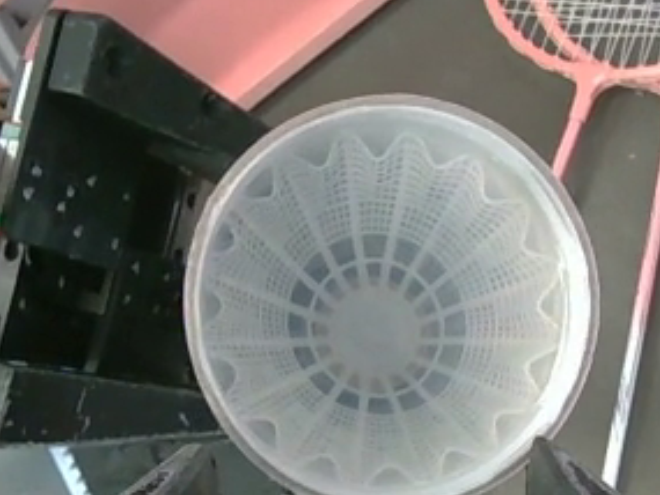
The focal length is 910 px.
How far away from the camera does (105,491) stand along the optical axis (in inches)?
22.32

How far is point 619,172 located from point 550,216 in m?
0.339

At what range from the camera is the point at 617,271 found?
45.0 centimetres

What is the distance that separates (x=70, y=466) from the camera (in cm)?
58.8

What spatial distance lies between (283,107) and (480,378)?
0.445 m

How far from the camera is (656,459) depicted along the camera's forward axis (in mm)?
415

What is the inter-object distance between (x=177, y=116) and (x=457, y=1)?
326mm

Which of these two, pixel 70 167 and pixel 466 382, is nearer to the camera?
pixel 466 382

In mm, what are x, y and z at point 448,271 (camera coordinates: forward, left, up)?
(161, -21, -4)

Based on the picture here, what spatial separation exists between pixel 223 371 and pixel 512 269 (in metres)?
0.052

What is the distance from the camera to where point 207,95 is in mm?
261

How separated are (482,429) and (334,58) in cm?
44.8

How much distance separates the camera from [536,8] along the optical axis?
506mm

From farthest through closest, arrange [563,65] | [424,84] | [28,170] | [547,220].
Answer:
[424,84], [563,65], [28,170], [547,220]

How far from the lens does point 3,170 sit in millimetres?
238

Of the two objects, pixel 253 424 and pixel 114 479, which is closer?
pixel 253 424

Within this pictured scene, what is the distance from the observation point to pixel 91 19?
236mm

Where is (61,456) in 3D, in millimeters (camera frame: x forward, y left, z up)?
(594, 175, -137)

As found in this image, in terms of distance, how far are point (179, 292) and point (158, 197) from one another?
31 mm

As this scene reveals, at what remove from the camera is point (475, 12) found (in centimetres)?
53.3

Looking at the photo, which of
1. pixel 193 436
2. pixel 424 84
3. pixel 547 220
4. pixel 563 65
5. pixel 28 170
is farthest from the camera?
pixel 424 84

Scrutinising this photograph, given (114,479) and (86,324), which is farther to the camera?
(114,479)

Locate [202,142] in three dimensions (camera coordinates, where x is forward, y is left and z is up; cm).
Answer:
(26.1, 3.5, 2.9)
